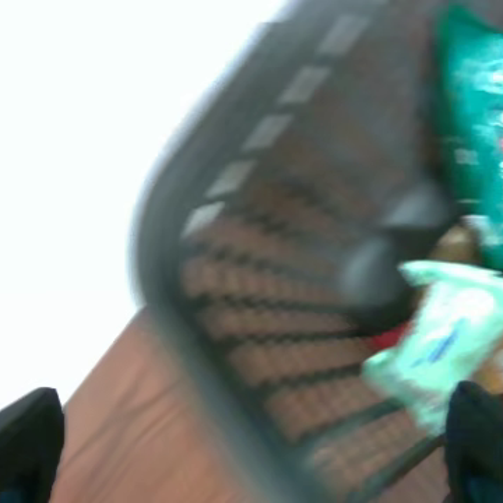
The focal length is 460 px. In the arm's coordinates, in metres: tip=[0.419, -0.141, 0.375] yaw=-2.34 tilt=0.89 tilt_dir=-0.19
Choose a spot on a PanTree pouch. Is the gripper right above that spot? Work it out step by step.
PanTree pouch: at (474, 305)
Where the gripper would land: (444, 384)
Error right in the picture ≈ 0.026 m
Error up in the picture ≈ 0.051 m
Picture right, in the arm's axes = (cos(yaw), sin(yaw)) = (cos(-2.34), sin(-2.34)) = (-0.696, -0.718)
Picture up, in the arm's axes = (-sin(yaw), cos(yaw)) = (0.718, -0.696)
Move = error right · picture right + error up · picture up = 0.026 · (-0.696, -0.718) + 0.051 · (0.718, -0.696) = (0.019, -0.054) m
New position = tip + move = (0.419, -0.141) + (0.019, -0.054) = (0.438, -0.195) m
Length of the move = √(0.019² + (-0.054)²) = 0.057 m
Lined up (within 0.02 m)? 0.057 ≥ 0.02, so no
